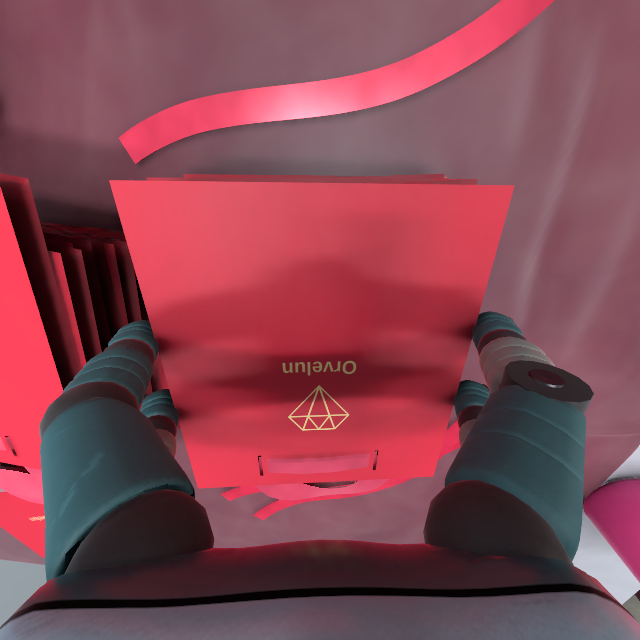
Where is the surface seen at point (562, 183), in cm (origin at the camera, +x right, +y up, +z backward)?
(13.8, 7.8, -14.3)

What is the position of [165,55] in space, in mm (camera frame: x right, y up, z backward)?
(-82, 141, -134)

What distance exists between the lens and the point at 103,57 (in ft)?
0.447

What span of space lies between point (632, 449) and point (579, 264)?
18.7 centimetres

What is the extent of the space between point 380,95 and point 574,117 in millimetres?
102

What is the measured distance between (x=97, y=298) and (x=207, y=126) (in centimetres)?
11.2

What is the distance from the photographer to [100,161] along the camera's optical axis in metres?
0.157

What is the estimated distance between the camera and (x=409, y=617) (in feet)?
0.079

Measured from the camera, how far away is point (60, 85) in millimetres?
143

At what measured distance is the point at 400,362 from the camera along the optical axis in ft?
0.376

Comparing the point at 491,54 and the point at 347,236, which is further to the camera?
the point at 491,54

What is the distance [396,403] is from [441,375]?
2.5cm

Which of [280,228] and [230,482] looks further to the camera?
[230,482]

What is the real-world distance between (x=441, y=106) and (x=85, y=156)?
212 mm

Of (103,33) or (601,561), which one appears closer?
(103,33)

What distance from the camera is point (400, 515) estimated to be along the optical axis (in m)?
0.278

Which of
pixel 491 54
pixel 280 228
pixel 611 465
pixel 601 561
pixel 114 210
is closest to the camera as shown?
pixel 280 228

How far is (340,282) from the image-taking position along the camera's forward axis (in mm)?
98

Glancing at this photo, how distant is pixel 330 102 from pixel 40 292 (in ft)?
0.539

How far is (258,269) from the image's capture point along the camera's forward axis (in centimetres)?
9.4

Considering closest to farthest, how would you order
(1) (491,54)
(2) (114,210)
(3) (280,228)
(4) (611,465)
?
(3) (280,228)
(1) (491,54)
(2) (114,210)
(4) (611,465)

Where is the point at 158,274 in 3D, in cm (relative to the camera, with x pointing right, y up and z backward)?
(-6.0, 1.7, -9.3)

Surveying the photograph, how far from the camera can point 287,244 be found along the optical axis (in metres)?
0.091
